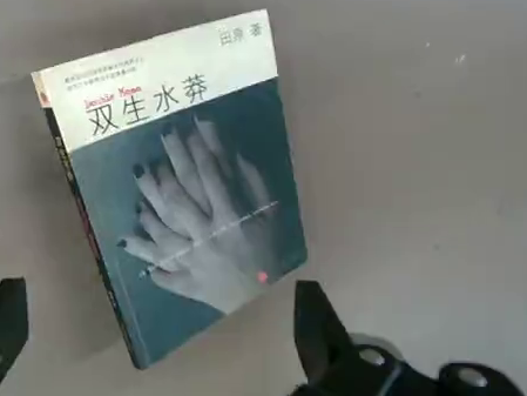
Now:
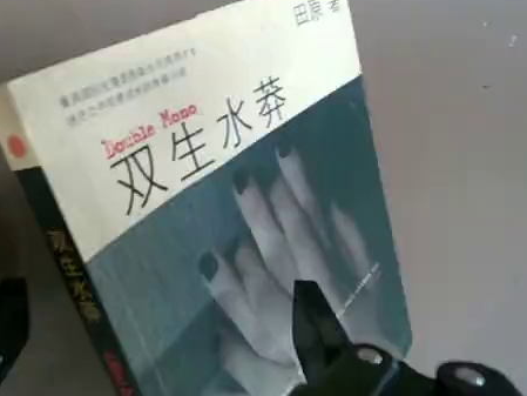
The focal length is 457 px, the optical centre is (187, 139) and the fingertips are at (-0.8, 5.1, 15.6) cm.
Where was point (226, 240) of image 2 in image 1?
[152, 159]
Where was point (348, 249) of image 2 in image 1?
[248, 184]
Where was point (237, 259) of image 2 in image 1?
[158, 171]
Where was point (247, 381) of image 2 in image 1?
[154, 235]
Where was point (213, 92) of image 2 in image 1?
[153, 80]
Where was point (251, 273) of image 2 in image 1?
[167, 180]
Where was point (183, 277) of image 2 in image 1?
[121, 172]
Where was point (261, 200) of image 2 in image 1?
[179, 142]
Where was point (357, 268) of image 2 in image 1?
[255, 198]
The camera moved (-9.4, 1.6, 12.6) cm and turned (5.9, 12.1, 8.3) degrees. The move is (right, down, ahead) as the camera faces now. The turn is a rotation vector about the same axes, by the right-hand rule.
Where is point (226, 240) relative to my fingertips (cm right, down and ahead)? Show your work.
Match in image 1: (152, 159)
Lens distortion: small
Corrected for the turn = (152, 159) rotated by (-5.9, -12.1, -8.3) degrees = (58, 221)
Parallax in x = 58 - 226 = -168 px
Pixels from centre = 58 - 187 = -129 px
Depth = (focal length × move right - pixels from centre × move ahead) / parallax = (457 × (-9.4) - (-129) × 12.6) / (-168) = (-4295.8 - (-1625.4)) / (-168) = -2670.4 / (-168) = 15.9 cm
Right of the camera = (x - centre x) × depth / focal length = (226 - 187) × 15.9 / 457 = 1.4 cm
Down from the camera = (y - centre y) × depth / focal length = (240 - 139) × 15.9 / 457 = 3.5 cm
Offset = (right, down, depth) - fingertips = (1.4, 3.5, 15.9) - (-0.8, 5.1, 15.6) = (2.2, -1.6, 0.3) cm
Is that point where the fingertips would close? maybe
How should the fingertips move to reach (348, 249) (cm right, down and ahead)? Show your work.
Match in image 1: (248, 184)
Lens distortion: small
Corrected for the turn = (248, 184) rotated by (-5.9, -12.1, -8.3) degrees = (161, 229)
Parallax in x = 161 - 348 = -187 px
Pixels from centre = 161 - 187 = -26 px
Depth = (focal length × move right - pixels from centre × move ahead) / parallax = (457 × (-9.4) - (-26) × 12.6) / (-187) = (-4295.8 - (-327.6)) / (-187) = -3968.2 / (-187) = 21.2 cm
Right of the camera = (x - centre x) × depth / focal length = (348 - 187) × 21.2 / 457 = 7.5 cm
Down from the camera = (y - centre y) × depth / focal length = (249 - 139) × 21.2 / 457 = 5.1 cm
Offset = (right, down, depth) - fingertips = (7.5, 5.1, 21.2) - (-0.8, 5.1, 15.6) = (8.3, 0.0, 5.6) cm
Is that point where the fingertips would close? no
